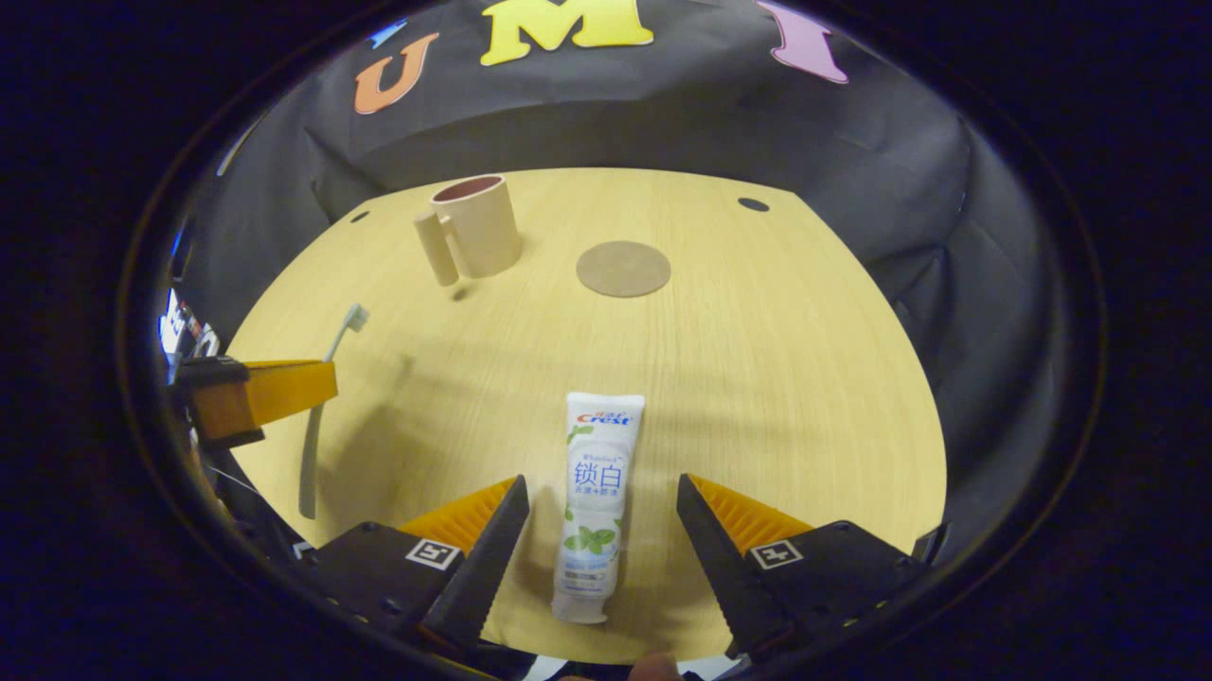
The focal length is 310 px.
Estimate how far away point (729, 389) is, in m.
0.194
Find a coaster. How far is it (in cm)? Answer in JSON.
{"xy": [625, 270], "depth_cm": 27.3}
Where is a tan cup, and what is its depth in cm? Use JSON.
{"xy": [465, 230], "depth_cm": 22.7}
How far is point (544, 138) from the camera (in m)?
0.452
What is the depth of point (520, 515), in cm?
12.5
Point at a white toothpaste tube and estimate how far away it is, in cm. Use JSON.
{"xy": [603, 414], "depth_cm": 17.2}
